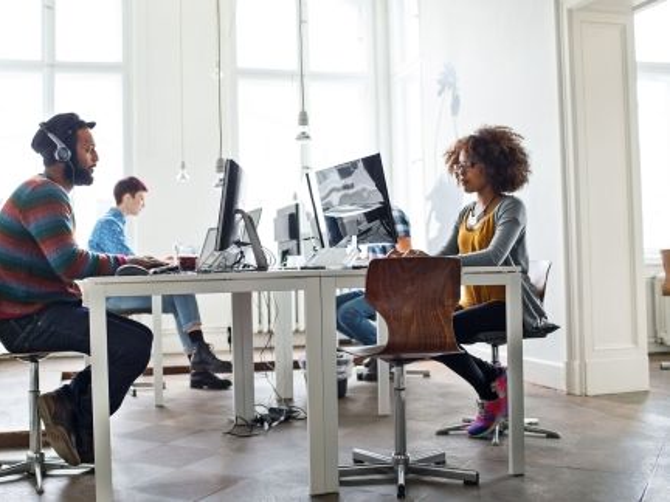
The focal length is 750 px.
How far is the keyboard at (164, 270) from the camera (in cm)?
252.5
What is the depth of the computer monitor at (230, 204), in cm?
264.3
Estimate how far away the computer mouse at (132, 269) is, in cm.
241.8
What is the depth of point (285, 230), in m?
3.73
